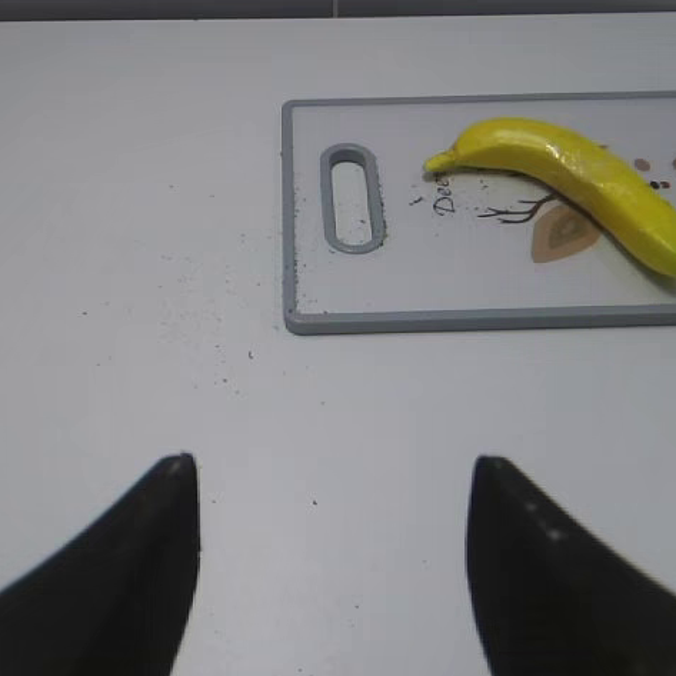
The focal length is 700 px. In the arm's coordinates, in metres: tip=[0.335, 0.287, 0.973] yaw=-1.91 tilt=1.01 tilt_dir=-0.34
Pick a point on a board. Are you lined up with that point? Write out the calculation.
Board: at (475, 320)
Spot straight below the gripper: below the picture
Error right in the picture ≈ 0.086 m
Error up in the picture ≈ 0.206 m
Picture right, in the arm's axes = (cos(yaw), sin(yaw)) = (cos(-1.91), sin(-1.91)) = (-0.333, -0.943)
Picture up, in the arm's axes = (-sin(yaw), cos(yaw)) = (0.943, -0.333)
Move = error right × picture right + error up × picture up = 0.086 × (-0.333, -0.943) + 0.206 × (0.943, -0.333) = (0.166, -0.150) m
Target = tip + move = (0.335, 0.287) + (0.166, -0.150) = (0.501, 0.137) m
Length of the move = √(0.166² + (-0.150)²) = 0.224 m
Lined up (within 0.02 m)? 0.224 ≥ 0.02, so no
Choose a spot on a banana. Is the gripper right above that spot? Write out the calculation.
Banana: at (583, 179)
Spot straight below the gripper: below the picture
Error right in the picture ≈ 0.163 m
Error up in the picture ≈ 0.301 m
Picture right, in the arm's axes = (cos(yaw), sin(yaw)) = (cos(-1.91), sin(-1.91)) = (-0.333, -0.943)
Picture up, in the arm's axes = (-sin(yaw), cos(yaw)) = (0.943, -0.333)
Move = error right × picture right + error up × picture up = 0.163 × (-0.333, -0.943) + 0.301 × (0.943, -0.333) = (0.230, -0.254) m
Target = tip + move = (0.335, 0.287) + (0.230, -0.254) = (0.565, 0.033) m
Length of the move = √(0.230² + (-0.254)²) = 0.343 m
Lined up (within 0.02 m)? 0.343 ≥ 0.02, so no
